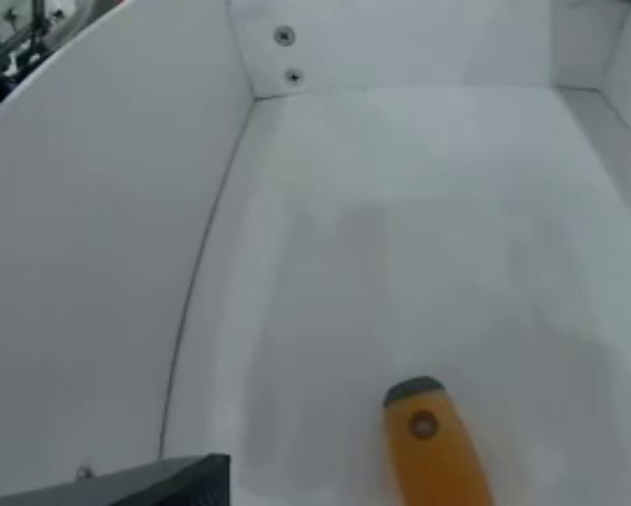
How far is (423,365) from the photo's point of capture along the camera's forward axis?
0.448 ft

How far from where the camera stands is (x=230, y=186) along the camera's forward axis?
0.238m

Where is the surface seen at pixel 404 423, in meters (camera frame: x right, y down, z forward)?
(0.027, 0.057, 0.106)

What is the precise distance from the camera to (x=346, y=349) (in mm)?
151

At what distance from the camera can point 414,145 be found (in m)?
0.220

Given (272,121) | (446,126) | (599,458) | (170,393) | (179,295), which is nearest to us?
(599,458)

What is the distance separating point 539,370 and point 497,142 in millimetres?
154

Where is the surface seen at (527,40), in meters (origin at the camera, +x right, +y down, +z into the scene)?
(0.148, -0.170, 0.216)

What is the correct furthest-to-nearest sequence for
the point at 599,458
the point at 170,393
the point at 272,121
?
the point at 272,121 → the point at 170,393 → the point at 599,458

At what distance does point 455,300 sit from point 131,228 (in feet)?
0.483

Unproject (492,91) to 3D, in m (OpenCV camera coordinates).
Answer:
(0.130, -0.132, 0.242)

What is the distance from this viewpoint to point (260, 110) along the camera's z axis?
288mm

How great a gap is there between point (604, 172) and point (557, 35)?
125mm

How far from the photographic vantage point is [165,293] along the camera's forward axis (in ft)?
0.577

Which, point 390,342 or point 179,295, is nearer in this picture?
point 390,342

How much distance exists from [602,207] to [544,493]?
15.9 centimetres

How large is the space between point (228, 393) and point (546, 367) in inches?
5.48

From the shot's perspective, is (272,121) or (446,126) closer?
(446,126)

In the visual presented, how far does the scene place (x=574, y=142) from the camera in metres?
0.192

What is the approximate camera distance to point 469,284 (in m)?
0.152

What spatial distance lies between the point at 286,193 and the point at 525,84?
20.9 cm

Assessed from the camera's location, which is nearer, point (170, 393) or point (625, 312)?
point (625, 312)

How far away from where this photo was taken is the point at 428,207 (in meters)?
0.186
